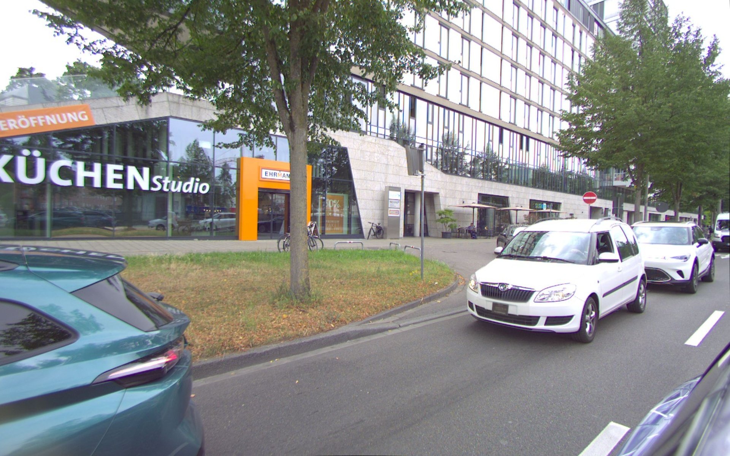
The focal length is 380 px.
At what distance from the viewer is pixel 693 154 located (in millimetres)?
18048

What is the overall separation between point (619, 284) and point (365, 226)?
19.2m

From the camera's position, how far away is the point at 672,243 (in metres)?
8.99

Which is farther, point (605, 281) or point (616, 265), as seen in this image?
point (616, 265)

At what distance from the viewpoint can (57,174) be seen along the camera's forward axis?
1437 centimetres

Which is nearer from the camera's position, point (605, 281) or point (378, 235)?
point (605, 281)

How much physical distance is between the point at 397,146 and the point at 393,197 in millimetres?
3653

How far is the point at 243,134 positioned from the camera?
8.69 m

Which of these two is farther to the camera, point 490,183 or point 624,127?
point 490,183

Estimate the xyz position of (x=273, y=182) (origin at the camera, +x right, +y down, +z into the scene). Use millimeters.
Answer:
(-4485, -2032, 19578)

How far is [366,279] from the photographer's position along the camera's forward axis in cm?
812

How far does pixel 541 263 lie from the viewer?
5.27 meters

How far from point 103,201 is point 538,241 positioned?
636 inches

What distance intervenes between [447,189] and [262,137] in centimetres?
2192

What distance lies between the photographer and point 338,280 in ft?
26.1

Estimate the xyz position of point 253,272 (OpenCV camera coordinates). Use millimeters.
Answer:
(-2542, 1118, 8971)

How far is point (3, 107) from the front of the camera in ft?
44.3

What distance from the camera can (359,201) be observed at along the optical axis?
78.9 feet

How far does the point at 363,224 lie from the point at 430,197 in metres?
8.86

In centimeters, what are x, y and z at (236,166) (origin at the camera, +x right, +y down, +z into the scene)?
(-617, -277, 1890)

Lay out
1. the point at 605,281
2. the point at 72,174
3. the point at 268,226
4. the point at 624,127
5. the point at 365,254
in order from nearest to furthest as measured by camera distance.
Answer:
the point at 605,281 → the point at 365,254 → the point at 72,174 → the point at 624,127 → the point at 268,226

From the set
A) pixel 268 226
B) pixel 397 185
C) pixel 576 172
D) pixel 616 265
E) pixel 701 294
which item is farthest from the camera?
pixel 576 172

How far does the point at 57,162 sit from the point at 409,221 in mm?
21971
